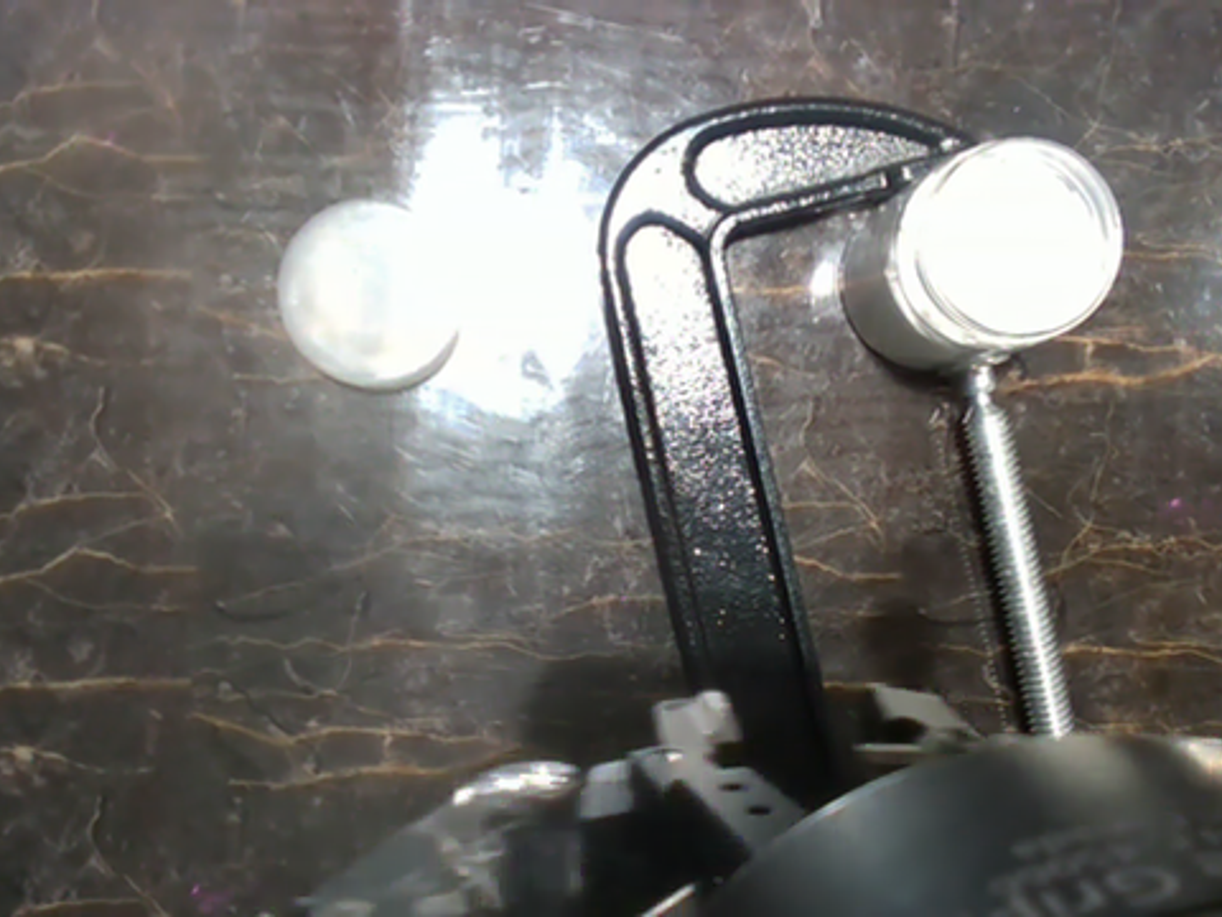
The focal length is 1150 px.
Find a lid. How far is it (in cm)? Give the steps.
Position in the image: (367, 294)
Opposite edges: (370, 199), (370, 390)
Apparent size = 390 − 199 = 191 px
Physical size ≈ 6.9 cm
Distance from the camera = focal length × physical size ÷ apparent size = 1150 × 6.9 ÷ 191 = 41.5 cm
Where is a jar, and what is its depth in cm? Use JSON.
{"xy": [983, 250], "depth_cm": 35.3}
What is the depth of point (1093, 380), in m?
0.430
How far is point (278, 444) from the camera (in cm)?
42.0
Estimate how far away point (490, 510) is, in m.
0.423
